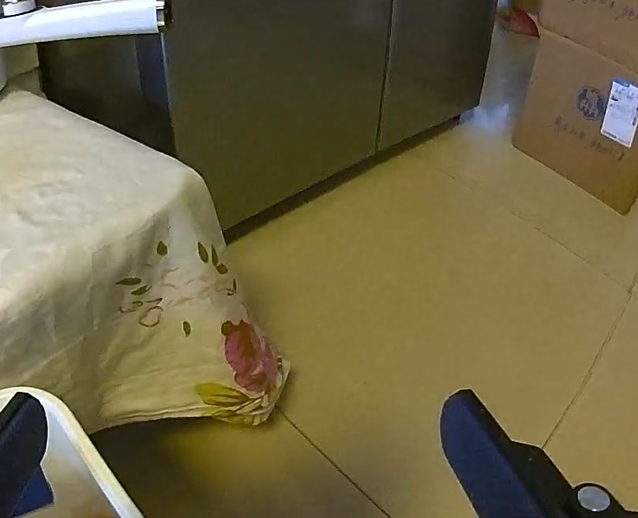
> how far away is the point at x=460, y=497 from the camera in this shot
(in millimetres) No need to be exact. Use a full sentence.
The distance between the lens and the point at x=460, y=497 is 479 millimetres.
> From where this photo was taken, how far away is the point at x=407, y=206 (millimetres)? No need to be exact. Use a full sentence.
From the lens, the point at x=407, y=206 is about 852 millimetres away.
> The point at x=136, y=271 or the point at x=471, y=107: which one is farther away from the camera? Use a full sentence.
Seen from the camera, of the point at x=136, y=271 and the point at x=471, y=107 the further one is the point at x=471, y=107.
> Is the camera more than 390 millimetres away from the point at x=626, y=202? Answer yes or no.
Yes.
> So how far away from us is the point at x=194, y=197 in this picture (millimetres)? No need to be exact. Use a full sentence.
In camera coordinates, the point at x=194, y=197 has a depth of 336 millimetres.
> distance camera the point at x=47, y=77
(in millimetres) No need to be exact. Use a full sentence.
Seen from the camera, the point at x=47, y=77 lies at a depth of 800 millimetres.
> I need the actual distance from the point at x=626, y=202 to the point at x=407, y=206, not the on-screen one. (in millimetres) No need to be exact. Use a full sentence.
The straight-line distance between the point at x=626, y=202 and the point at x=407, y=206 is 529 millimetres.
